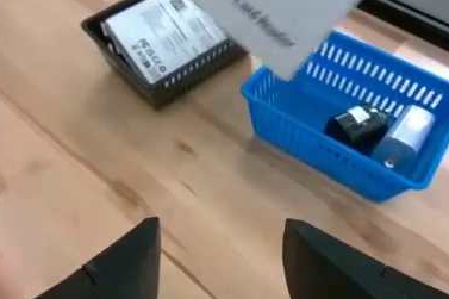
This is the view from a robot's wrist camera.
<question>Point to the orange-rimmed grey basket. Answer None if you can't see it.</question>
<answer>None</answer>
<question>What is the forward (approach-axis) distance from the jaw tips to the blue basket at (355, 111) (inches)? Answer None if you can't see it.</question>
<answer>9.0 inches.</answer>
